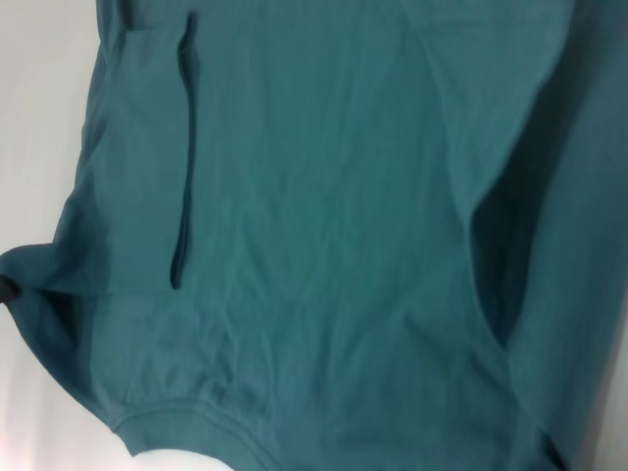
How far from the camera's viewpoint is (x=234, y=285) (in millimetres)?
321

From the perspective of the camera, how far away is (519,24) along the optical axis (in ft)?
0.721

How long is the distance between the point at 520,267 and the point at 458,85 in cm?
7.7

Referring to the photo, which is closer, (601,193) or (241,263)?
(601,193)

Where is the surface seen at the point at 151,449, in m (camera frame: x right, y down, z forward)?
(-0.101, 0.127, 0.360)

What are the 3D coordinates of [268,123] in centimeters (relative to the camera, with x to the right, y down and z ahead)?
(-2.8, -6.2, 32.1)

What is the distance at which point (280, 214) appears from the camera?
303mm

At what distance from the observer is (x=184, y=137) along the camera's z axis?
374mm

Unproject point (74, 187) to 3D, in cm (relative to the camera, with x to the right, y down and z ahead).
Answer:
(-18.8, -3.9, 45.9)

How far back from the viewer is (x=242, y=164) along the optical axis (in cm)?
33.1

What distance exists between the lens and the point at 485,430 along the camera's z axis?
8.29 inches

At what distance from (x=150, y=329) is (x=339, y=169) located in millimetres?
175

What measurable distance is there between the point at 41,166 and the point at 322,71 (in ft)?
1.218

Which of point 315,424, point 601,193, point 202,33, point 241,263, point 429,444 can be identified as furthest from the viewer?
point 202,33

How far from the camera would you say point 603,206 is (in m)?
0.190

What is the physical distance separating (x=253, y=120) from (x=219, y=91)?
0.142 feet

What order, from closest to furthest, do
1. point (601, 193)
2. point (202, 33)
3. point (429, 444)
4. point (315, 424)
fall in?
point (601, 193)
point (429, 444)
point (315, 424)
point (202, 33)

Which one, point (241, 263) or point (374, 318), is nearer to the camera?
point (374, 318)

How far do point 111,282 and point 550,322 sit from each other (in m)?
0.311

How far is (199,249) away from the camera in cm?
34.8

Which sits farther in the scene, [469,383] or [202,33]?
[202,33]

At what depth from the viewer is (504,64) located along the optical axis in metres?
0.221

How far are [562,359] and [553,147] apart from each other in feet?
0.231
